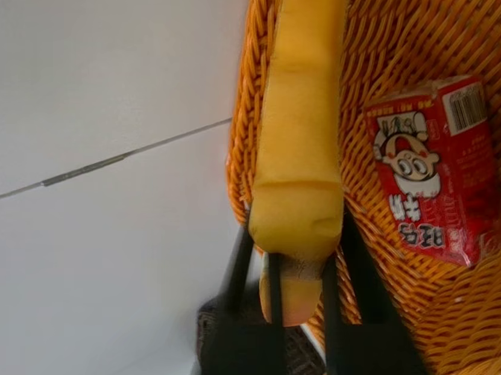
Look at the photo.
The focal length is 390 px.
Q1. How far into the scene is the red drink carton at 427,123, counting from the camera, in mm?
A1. About 173 mm.

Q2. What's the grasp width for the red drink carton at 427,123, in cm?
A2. Approximately 5.5 cm.

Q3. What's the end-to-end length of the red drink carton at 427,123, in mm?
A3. Approximately 89 mm.

